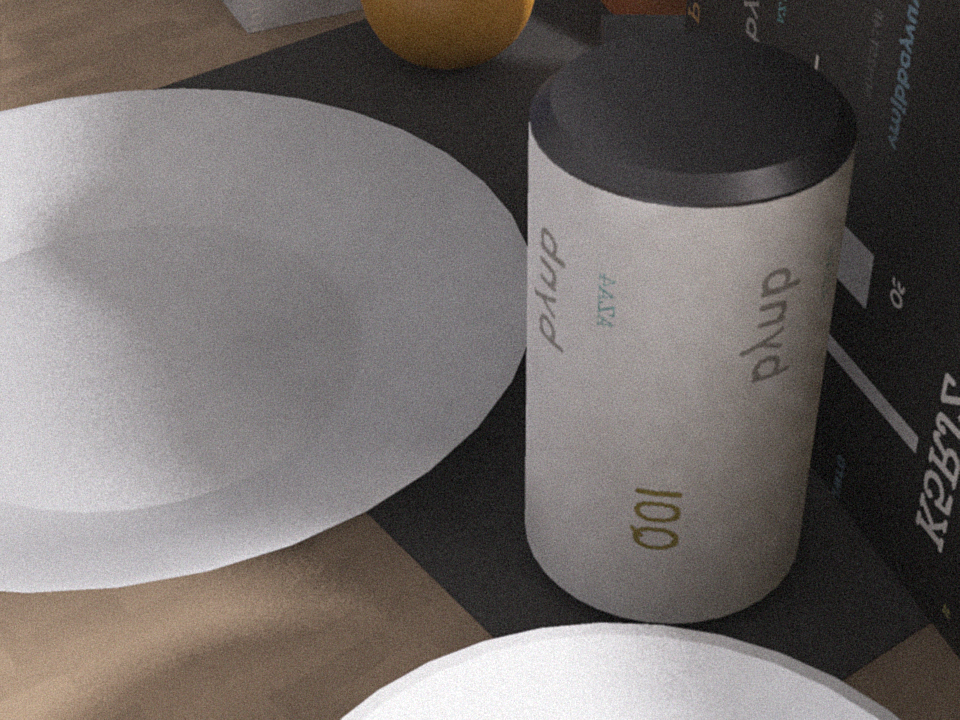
1. Now determine: the can at (x=678, y=318) or the spot at pixel (x=480, y=298), which is farther from the camera?
spot at pixel (x=480, y=298)
2. How far is the spot at pixel (x=72, y=686) from where the picture was taken (cm)?
38.5
3. I need the depth offset of the spot at pixel (x=835, y=603) relative to the spot at pixel (x=798, y=120), please. Use cm.
6.4
4. What distance separates the can at (x=678, y=318) from the spot at pixel (x=72, y=686) (cm)?
16.1
